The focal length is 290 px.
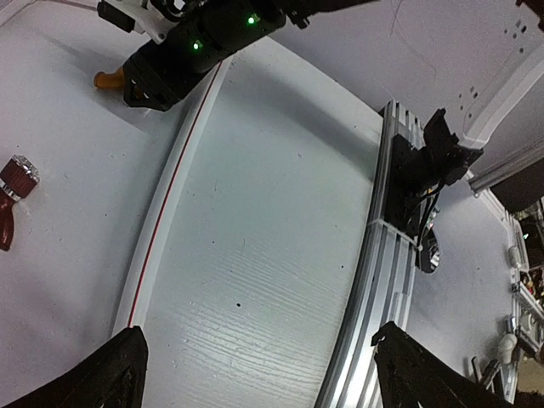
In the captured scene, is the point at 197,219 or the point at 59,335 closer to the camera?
the point at 59,335

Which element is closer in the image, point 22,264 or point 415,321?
point 22,264

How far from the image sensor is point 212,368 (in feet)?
0.790

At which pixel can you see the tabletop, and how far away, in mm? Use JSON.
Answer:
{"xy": [272, 255], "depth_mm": 317}

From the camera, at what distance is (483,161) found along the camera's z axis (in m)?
0.551

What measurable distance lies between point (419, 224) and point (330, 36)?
1.239ft

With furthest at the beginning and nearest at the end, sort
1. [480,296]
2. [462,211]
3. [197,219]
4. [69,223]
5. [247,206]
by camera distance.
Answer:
[462,211]
[480,296]
[247,206]
[197,219]
[69,223]

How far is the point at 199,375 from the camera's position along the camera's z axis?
23.3 cm

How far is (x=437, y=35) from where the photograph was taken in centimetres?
39.7

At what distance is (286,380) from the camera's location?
0.262m

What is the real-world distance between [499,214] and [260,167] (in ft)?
2.371

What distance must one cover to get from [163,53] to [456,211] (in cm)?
59.1

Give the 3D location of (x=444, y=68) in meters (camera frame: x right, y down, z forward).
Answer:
(0.341, -0.248, 0.440)

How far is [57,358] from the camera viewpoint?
7.25 inches

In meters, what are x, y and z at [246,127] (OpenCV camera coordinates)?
(-0.025, -0.095, 0.377)

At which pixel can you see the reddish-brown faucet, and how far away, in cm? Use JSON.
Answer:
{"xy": [13, 197], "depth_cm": 20.0}

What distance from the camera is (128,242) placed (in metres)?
0.258

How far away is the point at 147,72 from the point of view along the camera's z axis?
0.781 ft

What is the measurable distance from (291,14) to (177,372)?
31.5 centimetres
